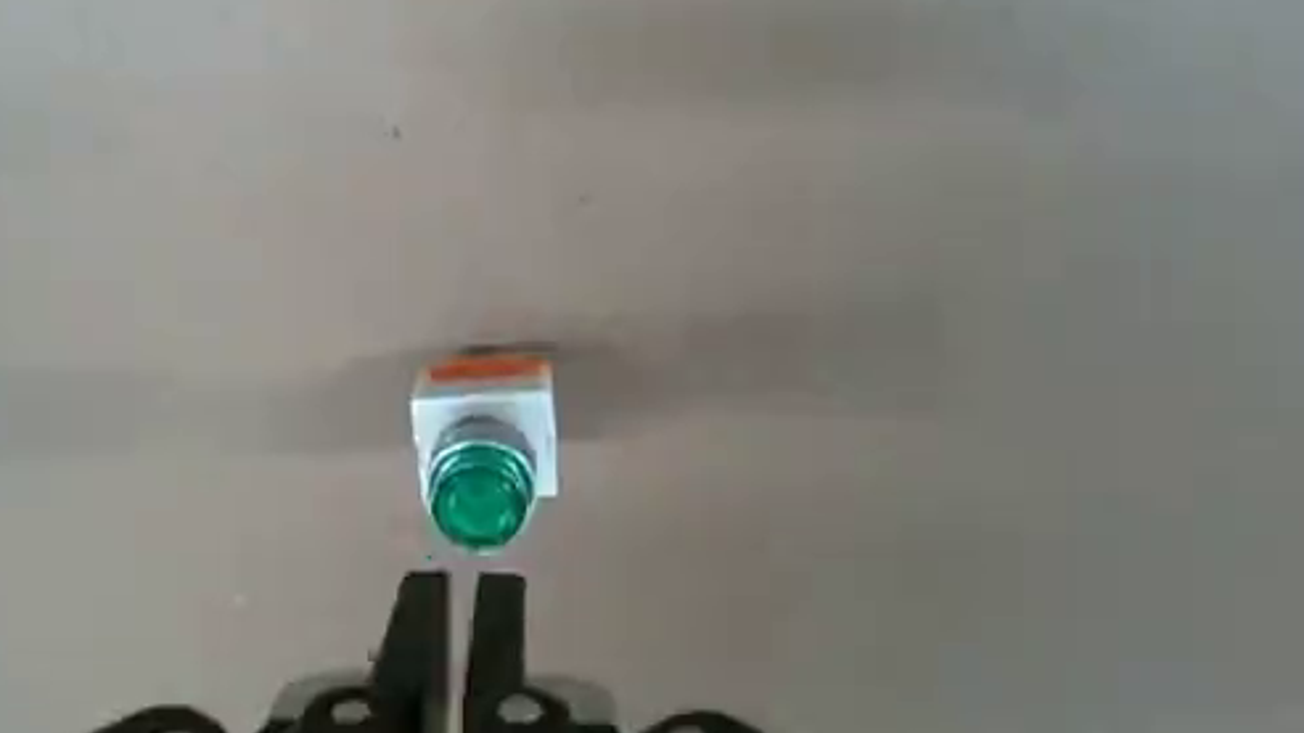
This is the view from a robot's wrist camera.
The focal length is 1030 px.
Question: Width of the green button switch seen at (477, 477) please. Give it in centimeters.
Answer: 2.5cm

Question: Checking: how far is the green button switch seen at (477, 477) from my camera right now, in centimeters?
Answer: 24.3cm

